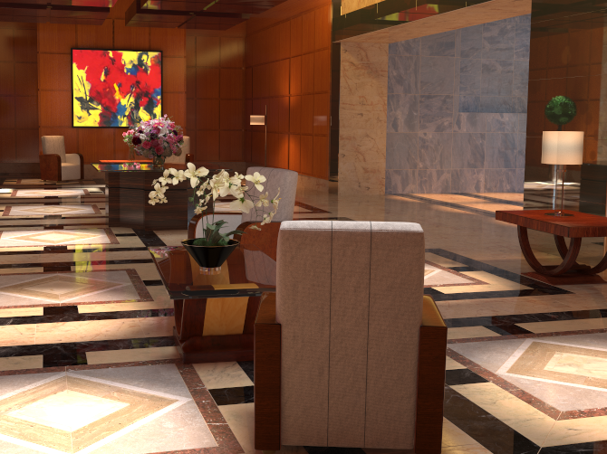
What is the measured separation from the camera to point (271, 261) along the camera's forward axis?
485cm

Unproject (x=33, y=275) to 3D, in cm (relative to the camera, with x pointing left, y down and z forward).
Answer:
(231, 41, 679)

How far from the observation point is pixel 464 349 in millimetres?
4831

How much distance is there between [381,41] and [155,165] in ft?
18.5

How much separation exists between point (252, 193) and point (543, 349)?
257 centimetres

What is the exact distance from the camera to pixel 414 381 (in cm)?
314

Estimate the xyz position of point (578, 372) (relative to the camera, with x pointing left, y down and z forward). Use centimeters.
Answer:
(-149, 78, 445)

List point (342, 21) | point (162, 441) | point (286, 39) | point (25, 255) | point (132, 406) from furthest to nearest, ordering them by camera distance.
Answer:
point (286, 39), point (342, 21), point (25, 255), point (132, 406), point (162, 441)

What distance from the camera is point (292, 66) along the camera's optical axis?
16724 mm

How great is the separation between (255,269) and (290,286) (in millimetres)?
1550

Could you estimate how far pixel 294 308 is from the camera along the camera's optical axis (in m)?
3.07

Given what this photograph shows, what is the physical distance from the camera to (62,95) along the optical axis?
17223 millimetres

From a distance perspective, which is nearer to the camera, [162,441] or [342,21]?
[162,441]

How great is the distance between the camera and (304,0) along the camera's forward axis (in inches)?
626

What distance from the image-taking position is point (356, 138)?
568 inches

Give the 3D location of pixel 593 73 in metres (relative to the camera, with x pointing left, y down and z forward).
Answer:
(-2.72, -1.44, 7.61)

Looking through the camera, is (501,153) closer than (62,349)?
No

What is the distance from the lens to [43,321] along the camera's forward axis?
5.27m

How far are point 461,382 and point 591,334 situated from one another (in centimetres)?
144

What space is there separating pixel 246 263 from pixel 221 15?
36.8 feet

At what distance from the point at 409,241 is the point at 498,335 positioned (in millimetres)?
2400

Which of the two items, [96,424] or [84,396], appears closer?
[96,424]

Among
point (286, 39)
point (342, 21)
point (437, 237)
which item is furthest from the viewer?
point (286, 39)
